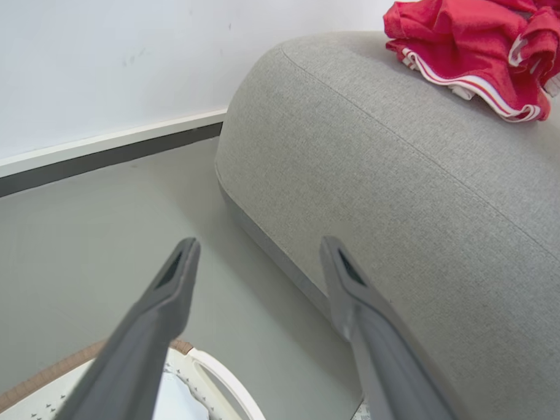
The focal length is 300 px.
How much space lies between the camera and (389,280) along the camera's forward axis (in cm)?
34.4

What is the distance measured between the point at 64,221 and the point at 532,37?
26.43 inches

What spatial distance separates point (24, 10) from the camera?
0.34m

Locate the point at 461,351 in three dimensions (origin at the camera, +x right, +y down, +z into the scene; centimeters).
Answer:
(18.9, 14.8, 31.8)

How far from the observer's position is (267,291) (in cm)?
52.0

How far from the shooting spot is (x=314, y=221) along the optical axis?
0.39m

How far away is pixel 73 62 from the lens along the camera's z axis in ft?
1.37

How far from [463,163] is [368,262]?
0.14 m

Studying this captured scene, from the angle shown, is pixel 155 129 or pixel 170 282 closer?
pixel 170 282

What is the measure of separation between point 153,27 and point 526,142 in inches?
21.09

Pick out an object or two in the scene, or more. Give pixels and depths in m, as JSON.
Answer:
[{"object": "grey seat", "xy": [443, 221], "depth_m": 0.301}, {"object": "red clothing", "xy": [473, 43], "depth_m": 0.342}, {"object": "dark baseboard", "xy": [43, 178], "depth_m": 0.491}]

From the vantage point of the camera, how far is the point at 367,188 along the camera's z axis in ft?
1.09

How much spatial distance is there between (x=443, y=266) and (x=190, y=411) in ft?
0.99

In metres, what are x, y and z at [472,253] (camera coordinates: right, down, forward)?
(0.179, 0.041, 0.292)

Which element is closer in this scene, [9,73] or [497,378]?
[497,378]

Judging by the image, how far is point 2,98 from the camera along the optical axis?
375 mm

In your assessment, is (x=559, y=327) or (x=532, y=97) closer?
(x=559, y=327)

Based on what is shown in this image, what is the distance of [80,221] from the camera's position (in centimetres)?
48.0
